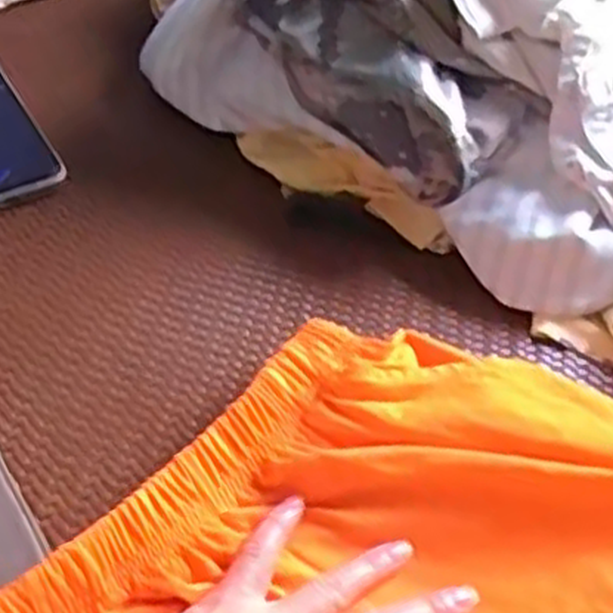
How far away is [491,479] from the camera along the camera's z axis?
42.3cm

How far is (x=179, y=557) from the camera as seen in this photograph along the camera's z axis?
0.38 meters

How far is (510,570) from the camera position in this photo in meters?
0.42

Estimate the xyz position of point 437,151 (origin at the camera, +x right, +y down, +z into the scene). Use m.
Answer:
(0.068, -0.082, 0.509)

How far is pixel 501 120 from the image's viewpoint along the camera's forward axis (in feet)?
1.74

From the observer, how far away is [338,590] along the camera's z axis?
1.280 ft

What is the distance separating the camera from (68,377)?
450mm

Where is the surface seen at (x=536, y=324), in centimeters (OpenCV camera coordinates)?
(12.4, 1.1, 52.3)

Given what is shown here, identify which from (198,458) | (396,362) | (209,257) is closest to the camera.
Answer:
(198,458)

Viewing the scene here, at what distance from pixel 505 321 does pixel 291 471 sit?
17.7 cm

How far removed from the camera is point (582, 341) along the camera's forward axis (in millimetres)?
520

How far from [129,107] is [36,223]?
13.8 cm

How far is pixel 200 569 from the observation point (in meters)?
0.39

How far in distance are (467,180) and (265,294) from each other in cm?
12.3

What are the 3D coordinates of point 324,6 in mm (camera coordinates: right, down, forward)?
(8, -164, 521)

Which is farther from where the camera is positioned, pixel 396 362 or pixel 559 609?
pixel 396 362

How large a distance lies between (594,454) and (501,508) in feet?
0.16

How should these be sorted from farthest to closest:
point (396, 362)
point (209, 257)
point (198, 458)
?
point (209, 257) > point (396, 362) > point (198, 458)

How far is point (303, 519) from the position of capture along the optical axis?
41.3 centimetres

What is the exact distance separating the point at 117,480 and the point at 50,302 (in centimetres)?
10.7

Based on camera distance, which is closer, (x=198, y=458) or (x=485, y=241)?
(x=198, y=458)

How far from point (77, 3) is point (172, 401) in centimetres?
35.1
